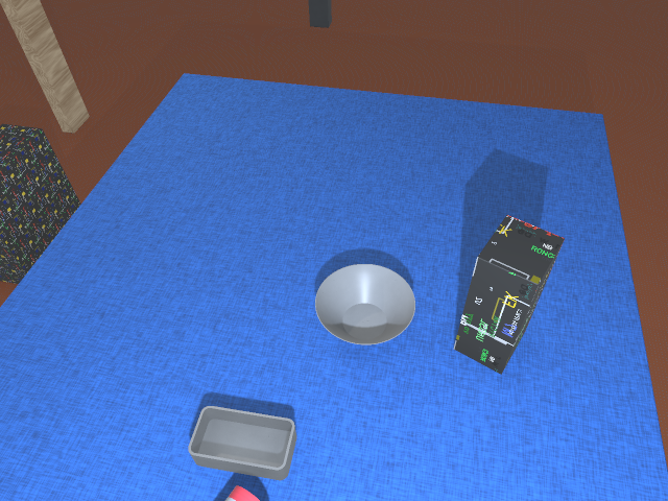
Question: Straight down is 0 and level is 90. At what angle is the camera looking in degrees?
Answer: 42°.

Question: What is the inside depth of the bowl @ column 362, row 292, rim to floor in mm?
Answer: 48mm.

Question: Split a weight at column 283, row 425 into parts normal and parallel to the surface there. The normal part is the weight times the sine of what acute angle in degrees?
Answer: 2°.

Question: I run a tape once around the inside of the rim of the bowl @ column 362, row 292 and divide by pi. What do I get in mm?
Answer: 142mm.

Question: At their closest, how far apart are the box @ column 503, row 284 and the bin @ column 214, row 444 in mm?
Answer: 254mm.

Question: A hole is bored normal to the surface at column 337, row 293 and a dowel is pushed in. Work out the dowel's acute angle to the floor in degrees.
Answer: 39°.

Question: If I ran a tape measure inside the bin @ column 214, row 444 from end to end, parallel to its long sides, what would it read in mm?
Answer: 116mm.

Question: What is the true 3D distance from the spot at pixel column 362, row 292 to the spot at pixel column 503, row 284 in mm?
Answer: 254mm.

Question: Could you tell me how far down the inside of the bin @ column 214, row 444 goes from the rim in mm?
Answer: 32mm.

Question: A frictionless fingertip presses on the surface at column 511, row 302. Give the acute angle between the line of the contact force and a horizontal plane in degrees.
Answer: 0°.

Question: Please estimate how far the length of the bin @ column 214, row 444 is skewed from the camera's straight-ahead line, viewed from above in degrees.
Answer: 78°.

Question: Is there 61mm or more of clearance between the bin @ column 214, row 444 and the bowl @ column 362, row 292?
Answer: Yes.

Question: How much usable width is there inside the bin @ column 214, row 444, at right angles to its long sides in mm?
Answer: 59mm.

